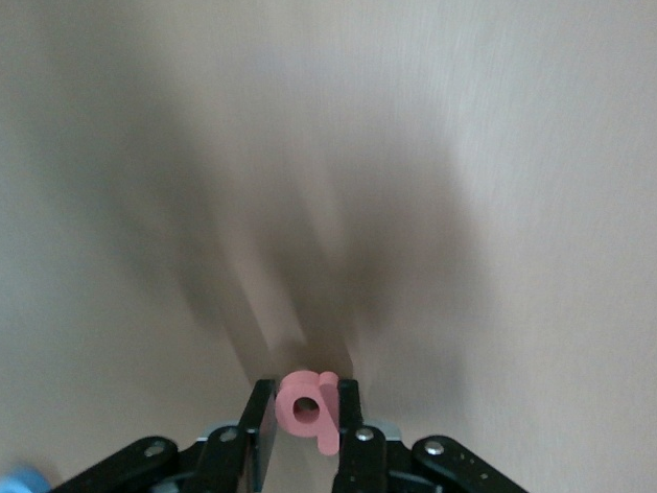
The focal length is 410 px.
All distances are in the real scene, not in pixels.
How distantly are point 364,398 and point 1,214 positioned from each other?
166 millimetres

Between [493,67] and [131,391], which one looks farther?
[131,391]

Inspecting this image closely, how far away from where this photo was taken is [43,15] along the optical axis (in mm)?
147

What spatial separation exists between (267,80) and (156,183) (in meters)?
0.057

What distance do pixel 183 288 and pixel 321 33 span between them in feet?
0.353

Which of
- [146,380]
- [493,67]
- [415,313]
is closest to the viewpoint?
[493,67]

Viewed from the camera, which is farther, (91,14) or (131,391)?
(131,391)

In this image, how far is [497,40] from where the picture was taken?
0.422ft

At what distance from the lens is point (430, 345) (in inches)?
6.02

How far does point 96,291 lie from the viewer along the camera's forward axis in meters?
0.168

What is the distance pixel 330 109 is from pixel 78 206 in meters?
0.107

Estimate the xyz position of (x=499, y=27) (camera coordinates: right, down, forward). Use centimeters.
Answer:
(5.4, -7.0, 12.8)

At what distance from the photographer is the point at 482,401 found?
0.508 feet

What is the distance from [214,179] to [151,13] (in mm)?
61

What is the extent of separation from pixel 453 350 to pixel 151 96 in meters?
0.146

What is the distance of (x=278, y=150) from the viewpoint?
0.146 metres

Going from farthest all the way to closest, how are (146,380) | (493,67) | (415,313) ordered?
(146,380)
(415,313)
(493,67)

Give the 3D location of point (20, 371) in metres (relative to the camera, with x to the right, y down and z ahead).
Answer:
(-0.139, 0.056, 0.182)

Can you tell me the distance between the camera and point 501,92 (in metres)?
0.132

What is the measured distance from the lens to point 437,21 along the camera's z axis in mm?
130

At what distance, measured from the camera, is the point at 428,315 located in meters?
0.151

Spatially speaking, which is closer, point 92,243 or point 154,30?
point 154,30

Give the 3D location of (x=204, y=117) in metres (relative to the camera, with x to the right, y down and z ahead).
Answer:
(-0.045, -0.047, 0.147)
